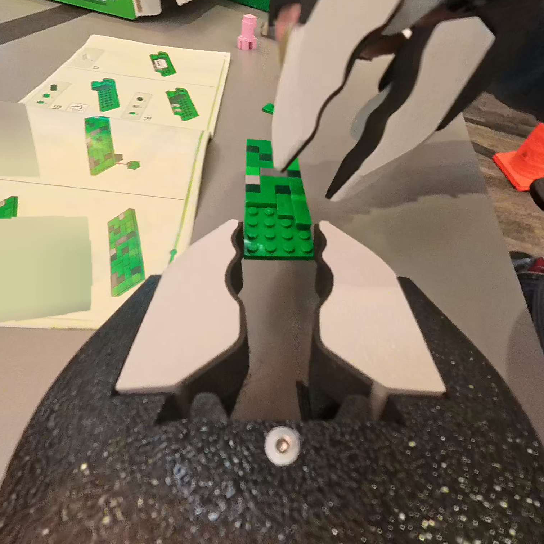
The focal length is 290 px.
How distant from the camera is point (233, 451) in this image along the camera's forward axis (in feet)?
0.172

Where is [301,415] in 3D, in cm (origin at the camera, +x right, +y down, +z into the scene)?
(1.5, 7.1, 15.4)

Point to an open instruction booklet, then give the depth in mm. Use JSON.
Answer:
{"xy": [83, 160], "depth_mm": 216}

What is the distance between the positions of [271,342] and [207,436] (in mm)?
118

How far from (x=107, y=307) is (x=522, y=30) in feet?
0.783

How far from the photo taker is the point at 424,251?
0.226m

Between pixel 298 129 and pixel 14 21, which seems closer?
pixel 298 129

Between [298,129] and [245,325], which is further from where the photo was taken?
[298,129]

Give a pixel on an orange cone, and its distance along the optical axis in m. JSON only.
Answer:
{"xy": [539, 156], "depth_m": 1.405}

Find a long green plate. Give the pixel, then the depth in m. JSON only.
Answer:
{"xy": [279, 227], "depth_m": 0.138}

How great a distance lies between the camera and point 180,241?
0.200 m

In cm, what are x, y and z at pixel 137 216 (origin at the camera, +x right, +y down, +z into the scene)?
(-9.5, -4.0, 20.5)

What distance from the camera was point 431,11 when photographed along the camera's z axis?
4.63 inches

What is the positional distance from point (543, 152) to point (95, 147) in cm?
198.2

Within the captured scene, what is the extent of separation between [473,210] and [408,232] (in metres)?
0.085

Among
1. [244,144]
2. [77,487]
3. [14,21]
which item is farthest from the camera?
[14,21]

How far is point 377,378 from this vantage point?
0.217 feet

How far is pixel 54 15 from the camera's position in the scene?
383mm

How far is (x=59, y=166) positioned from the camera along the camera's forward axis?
0.212 metres

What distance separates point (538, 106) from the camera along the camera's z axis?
0.221m
